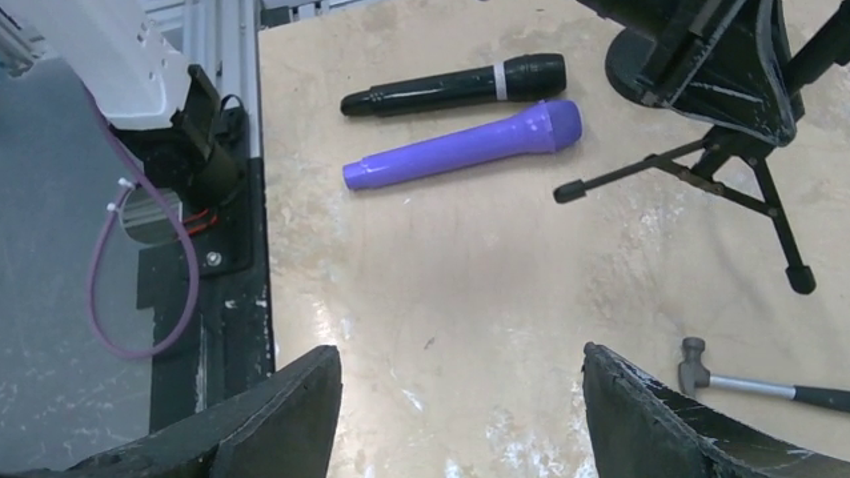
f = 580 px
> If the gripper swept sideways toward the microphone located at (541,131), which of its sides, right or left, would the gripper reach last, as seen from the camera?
Right.
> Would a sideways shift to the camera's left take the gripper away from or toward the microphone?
Away from.
